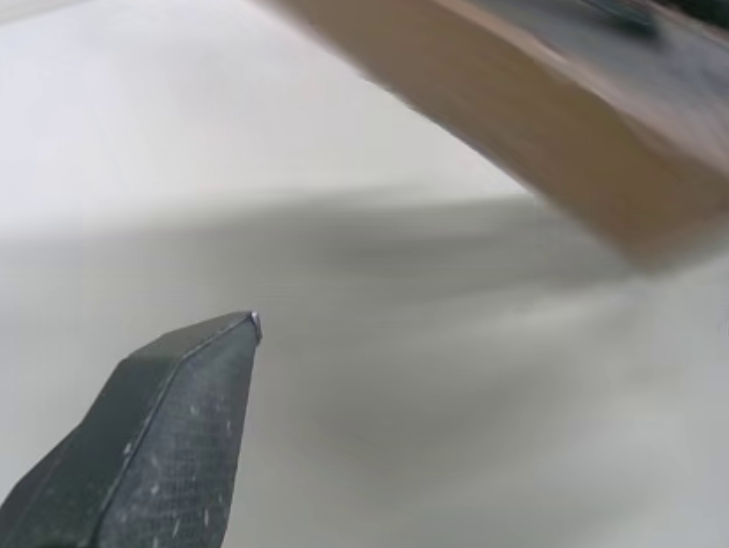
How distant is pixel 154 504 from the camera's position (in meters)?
0.065

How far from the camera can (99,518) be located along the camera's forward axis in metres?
0.058

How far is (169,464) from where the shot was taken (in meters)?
0.069

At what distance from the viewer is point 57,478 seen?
6.2 cm

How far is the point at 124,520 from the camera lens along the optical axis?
6.0 centimetres
